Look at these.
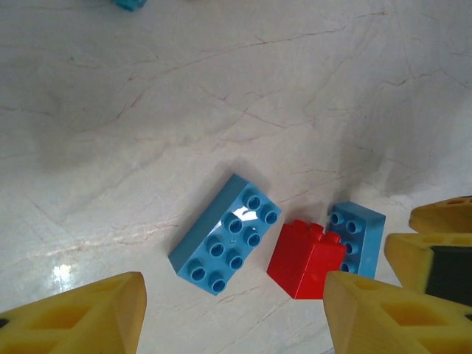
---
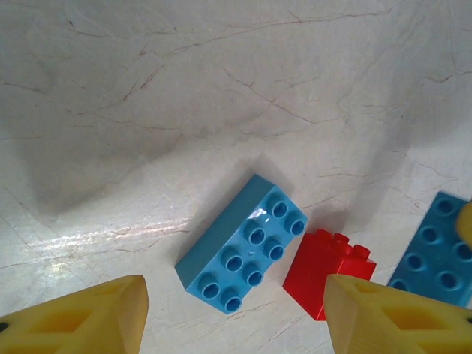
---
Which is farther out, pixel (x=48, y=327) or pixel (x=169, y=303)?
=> pixel (x=169, y=303)
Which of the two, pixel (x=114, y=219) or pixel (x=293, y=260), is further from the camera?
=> pixel (x=293, y=260)
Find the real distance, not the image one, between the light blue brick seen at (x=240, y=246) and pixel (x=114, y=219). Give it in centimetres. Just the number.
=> 5.8
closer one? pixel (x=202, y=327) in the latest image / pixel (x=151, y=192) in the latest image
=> pixel (x=151, y=192) in the latest image
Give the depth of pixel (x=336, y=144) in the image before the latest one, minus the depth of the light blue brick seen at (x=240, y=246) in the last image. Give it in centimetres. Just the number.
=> 6.7
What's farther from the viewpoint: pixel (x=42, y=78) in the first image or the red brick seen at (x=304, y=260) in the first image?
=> red brick seen at (x=304, y=260) in the first image
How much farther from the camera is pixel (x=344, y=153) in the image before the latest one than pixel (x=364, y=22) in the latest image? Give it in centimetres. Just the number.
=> 5.3
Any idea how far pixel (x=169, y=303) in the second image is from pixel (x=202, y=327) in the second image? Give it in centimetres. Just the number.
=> 3.0
